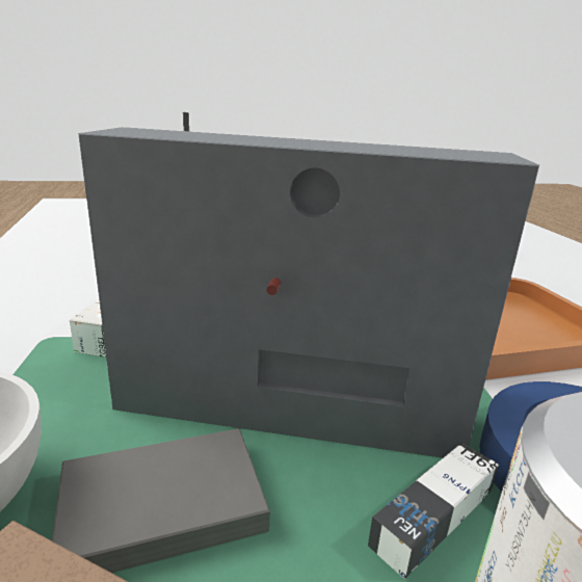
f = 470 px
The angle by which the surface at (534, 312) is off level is 0 degrees.
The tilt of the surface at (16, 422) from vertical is 24 degrees.
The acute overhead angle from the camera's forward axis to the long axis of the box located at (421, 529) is 47 degrees.
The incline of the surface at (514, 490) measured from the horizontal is 90 degrees.
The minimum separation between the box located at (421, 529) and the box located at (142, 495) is 5 centimetres.
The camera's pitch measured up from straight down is 67 degrees.
